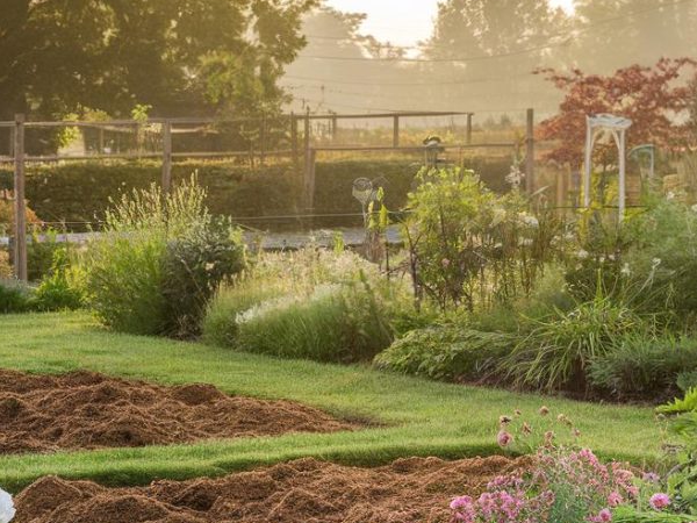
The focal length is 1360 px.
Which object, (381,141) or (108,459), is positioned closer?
(108,459)

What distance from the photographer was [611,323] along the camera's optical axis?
29.9 feet

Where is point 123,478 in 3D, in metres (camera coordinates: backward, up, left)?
(-6.28, -1.00, 1.04)

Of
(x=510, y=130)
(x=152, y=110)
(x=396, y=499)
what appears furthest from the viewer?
(x=510, y=130)

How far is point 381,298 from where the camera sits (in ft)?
35.1

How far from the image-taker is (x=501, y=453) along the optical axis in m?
6.57

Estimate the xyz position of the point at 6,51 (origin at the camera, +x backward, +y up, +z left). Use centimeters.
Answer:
(-3096, 473, 772)

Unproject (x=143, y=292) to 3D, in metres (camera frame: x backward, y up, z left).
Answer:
(-12.47, -0.28, 1.87)

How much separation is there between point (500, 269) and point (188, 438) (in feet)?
12.8

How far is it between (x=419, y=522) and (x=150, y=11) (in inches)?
1080

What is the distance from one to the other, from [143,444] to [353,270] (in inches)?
172

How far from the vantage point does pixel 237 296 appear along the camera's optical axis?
38.3ft

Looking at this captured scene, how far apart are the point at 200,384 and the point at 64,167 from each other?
597 inches

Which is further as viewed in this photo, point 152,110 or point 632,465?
point 152,110

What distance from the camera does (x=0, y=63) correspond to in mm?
31097

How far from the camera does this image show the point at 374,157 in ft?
90.3

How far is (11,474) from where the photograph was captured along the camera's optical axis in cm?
618

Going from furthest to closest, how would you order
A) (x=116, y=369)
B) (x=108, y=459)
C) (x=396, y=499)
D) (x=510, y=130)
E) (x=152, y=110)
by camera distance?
(x=510, y=130), (x=152, y=110), (x=116, y=369), (x=108, y=459), (x=396, y=499)

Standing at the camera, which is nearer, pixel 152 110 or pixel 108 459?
pixel 108 459

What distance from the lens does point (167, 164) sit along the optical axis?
57.1ft

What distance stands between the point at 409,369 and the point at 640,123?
557 inches

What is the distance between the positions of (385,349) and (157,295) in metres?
2.92

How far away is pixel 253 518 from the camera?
17.7 ft
